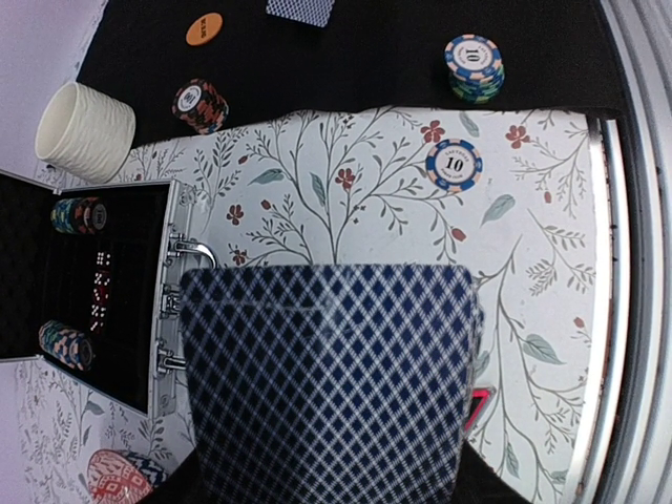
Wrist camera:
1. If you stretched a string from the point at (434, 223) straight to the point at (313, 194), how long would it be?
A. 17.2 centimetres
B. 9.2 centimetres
B
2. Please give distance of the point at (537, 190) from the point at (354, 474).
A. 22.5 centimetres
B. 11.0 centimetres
A
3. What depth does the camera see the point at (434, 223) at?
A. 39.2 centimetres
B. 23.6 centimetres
B
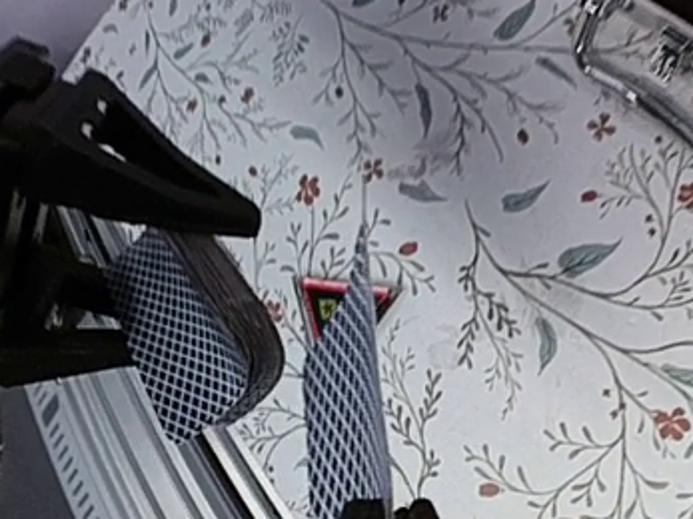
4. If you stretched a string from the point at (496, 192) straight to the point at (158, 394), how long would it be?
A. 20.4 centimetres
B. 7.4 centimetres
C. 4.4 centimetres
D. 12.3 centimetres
A
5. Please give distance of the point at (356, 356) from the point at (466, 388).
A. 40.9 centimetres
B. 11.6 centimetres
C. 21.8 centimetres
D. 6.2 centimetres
C
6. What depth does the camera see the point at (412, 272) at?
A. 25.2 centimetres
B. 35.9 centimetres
B
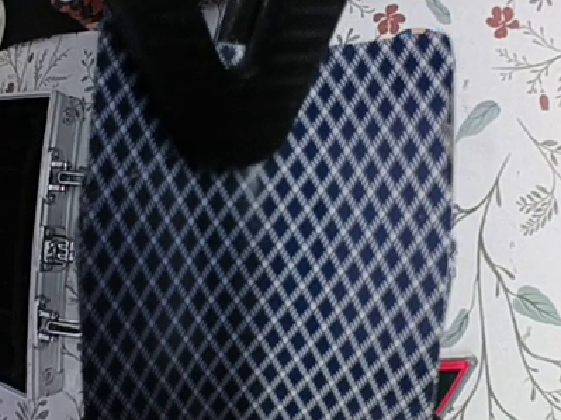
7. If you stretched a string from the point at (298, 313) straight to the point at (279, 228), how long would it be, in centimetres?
1.2 centimetres
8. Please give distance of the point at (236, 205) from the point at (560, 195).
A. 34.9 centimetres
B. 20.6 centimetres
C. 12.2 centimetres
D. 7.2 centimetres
B
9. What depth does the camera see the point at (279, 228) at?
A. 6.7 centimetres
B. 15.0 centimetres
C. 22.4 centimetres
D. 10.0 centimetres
A
